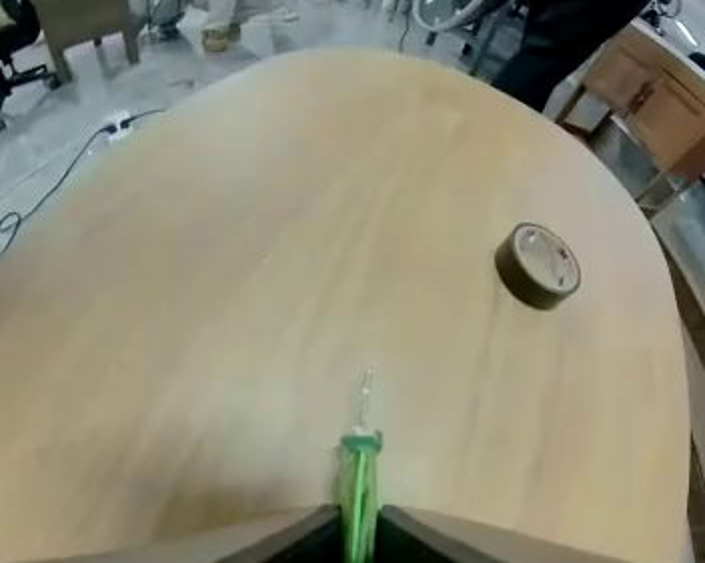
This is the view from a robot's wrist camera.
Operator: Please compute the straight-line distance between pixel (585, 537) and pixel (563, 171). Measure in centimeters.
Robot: Best guess: 25.7 cm.
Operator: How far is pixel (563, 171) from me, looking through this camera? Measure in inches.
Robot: About 8.7 in from the camera.
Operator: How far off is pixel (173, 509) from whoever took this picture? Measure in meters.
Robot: Close to 0.084 m.
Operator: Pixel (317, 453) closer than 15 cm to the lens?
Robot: yes
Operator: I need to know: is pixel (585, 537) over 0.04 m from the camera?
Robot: yes
